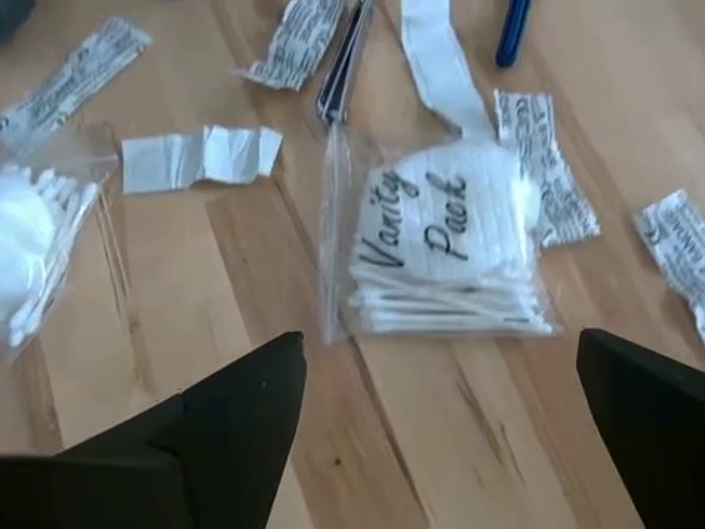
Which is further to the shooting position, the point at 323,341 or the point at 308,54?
the point at 308,54

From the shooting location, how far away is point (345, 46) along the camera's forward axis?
9.78 inches

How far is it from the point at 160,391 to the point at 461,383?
12.9cm

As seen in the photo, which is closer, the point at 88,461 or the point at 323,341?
the point at 88,461

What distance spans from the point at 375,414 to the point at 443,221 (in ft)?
0.28

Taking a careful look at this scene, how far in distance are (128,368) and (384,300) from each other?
117 millimetres

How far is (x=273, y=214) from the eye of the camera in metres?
0.23

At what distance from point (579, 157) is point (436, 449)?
15.1 centimetres

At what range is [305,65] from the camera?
0.819 ft

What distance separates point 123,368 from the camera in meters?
0.22

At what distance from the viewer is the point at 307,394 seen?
8.19 inches

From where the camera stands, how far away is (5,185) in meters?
0.23

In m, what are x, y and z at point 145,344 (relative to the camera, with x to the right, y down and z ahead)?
(-0.090, 0.035, 0.223)

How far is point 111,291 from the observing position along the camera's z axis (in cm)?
23.2

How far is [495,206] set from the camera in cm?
19.2

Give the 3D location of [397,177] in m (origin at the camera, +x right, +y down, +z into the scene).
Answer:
(0.020, -0.037, 0.204)

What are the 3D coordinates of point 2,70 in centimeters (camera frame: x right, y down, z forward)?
(-18.2, -10.2, 27.2)

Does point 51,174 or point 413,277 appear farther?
point 51,174

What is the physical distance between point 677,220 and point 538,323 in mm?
85

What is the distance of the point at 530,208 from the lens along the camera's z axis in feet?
0.65

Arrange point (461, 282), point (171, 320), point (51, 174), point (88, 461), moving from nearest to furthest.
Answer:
point (88, 461) → point (461, 282) → point (171, 320) → point (51, 174)

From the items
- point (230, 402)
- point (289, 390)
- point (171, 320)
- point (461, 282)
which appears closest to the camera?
point (230, 402)

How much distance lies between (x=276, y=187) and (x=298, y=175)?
12 mm
